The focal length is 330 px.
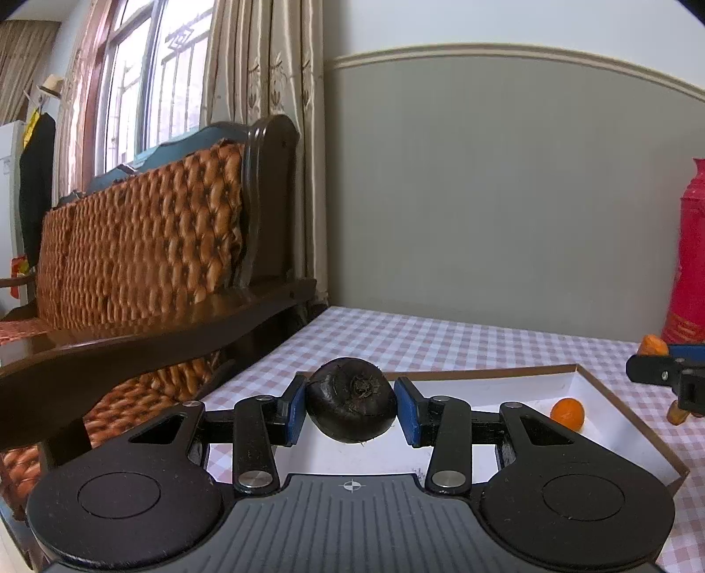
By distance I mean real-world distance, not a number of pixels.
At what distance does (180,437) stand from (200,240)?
0.57m

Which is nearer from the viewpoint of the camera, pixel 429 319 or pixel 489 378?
pixel 489 378

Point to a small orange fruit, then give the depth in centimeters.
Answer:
(568, 413), 25.9 centimeters

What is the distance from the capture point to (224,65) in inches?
22.94

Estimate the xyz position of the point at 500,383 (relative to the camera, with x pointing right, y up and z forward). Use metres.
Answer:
(0.158, -0.085, 0.320)

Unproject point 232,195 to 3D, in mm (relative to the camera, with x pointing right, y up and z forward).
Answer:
(-217, 198, 546)

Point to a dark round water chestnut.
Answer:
[350, 399]

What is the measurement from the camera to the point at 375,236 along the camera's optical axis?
0.66m

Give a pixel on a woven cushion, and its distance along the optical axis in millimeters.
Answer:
[140, 237], 656 millimeters

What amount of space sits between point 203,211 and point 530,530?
2.128ft

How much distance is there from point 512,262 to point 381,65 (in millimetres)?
481

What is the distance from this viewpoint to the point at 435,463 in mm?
67

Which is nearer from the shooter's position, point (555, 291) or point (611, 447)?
point (611, 447)

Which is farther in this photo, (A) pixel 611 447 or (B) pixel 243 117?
(B) pixel 243 117

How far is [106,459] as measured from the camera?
5.5 centimetres

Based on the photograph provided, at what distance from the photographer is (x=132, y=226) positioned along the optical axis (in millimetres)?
682

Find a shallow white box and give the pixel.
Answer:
(626, 427)

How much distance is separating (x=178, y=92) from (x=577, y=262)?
148.7cm

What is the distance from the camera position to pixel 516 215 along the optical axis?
1.758 feet

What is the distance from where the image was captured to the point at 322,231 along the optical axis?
0.66m

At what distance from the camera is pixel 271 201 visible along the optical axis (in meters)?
0.57
